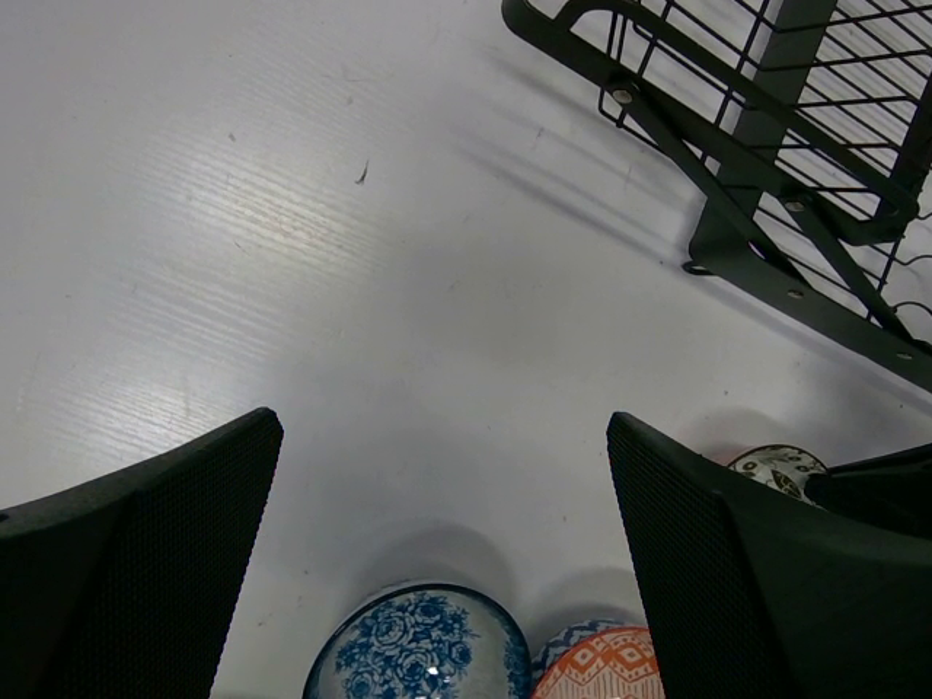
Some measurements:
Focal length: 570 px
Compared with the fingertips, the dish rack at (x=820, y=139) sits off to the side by 14 centimetres to the right.
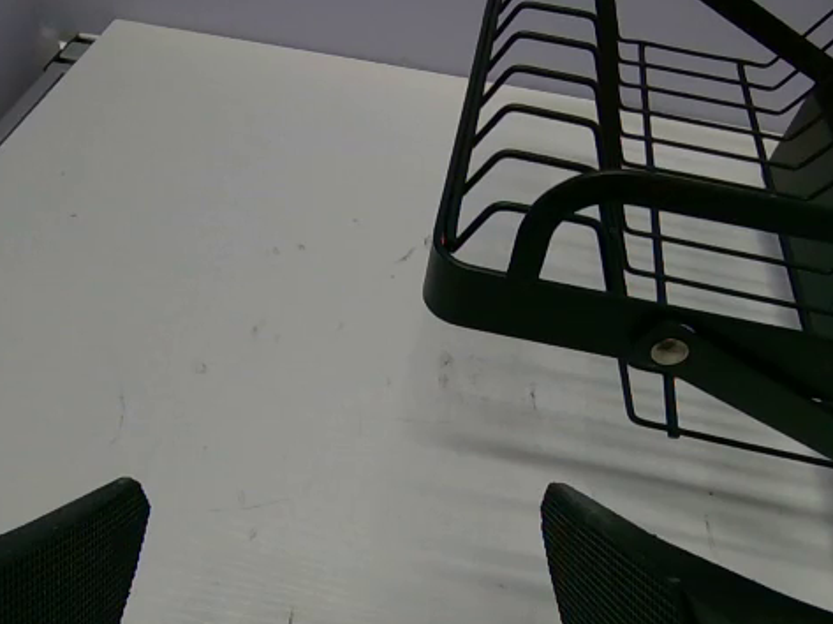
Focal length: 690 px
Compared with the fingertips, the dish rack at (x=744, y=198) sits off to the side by 8 centimetres to the right.
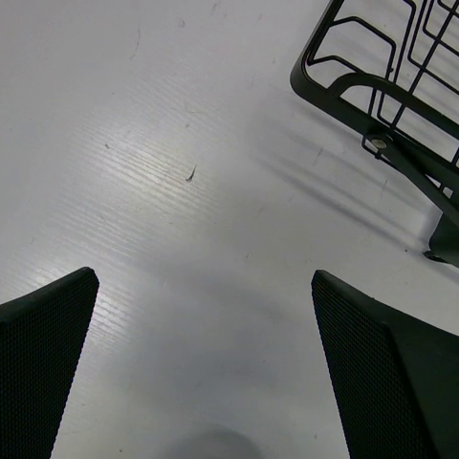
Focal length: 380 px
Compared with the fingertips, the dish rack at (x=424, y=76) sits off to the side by 18 centimetres to the right.
